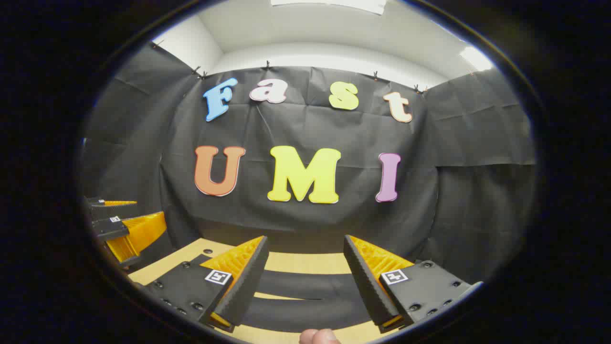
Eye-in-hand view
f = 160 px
Depth to pixel 428,140, please. ~92.2 cm.
Give an estimate of the distance between pixel 179,129 and pixel 388,194. ~139.6 cm.
what is distance between pixel 421,225 and pixel 419,168 ~45.7 cm.
